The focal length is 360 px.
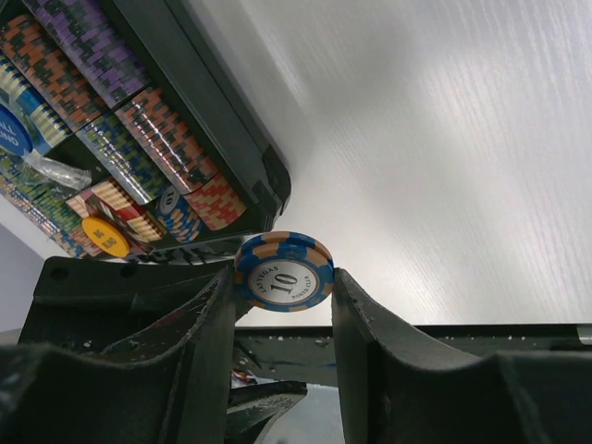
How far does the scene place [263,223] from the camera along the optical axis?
0.864ft

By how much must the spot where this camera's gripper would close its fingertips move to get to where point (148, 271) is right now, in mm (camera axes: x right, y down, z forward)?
(-65, 1, 20)

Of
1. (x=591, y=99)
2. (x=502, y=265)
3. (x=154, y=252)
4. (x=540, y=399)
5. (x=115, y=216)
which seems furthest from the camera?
(x=154, y=252)

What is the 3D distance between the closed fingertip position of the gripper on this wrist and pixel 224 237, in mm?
156

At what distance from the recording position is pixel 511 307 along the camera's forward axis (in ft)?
0.956

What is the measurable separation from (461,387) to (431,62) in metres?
0.193

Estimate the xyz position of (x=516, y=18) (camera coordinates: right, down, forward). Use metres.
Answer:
(0.102, -0.096, 0.166)

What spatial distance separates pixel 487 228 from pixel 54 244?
0.652m

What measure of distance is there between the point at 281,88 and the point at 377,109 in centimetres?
6.5

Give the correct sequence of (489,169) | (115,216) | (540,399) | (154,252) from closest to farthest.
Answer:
(540,399) < (489,169) < (115,216) < (154,252)

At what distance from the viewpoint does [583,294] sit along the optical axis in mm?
256

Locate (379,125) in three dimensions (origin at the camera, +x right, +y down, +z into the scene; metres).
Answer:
(0.053, -0.063, 0.230)

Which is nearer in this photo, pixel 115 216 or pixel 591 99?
pixel 591 99

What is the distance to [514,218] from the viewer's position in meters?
0.236

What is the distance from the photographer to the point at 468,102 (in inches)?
7.83

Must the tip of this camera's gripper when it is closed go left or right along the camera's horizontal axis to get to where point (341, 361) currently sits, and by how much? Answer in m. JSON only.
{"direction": "right", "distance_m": 0.018}

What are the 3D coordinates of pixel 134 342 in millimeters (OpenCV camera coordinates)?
(-33, 24, 75)

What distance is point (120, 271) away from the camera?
17.2 cm

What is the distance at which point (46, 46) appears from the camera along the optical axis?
21.9 centimetres

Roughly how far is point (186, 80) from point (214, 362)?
0.183 metres

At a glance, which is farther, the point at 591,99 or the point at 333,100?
the point at 333,100

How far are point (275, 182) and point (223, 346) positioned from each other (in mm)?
183

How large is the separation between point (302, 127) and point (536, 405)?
0.239m

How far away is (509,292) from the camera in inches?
11.10

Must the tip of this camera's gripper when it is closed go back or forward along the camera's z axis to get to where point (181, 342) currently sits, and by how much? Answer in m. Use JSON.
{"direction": "back", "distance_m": 0.074}

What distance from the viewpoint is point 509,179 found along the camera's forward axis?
220 millimetres

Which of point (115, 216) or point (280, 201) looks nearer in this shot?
point (280, 201)
